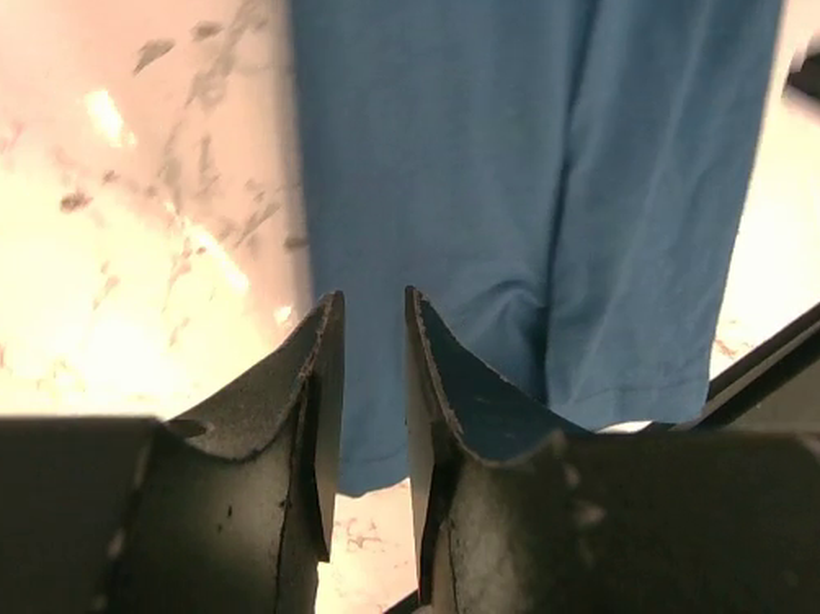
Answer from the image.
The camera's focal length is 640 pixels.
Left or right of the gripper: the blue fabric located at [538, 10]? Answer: right
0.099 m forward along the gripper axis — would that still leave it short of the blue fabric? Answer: yes
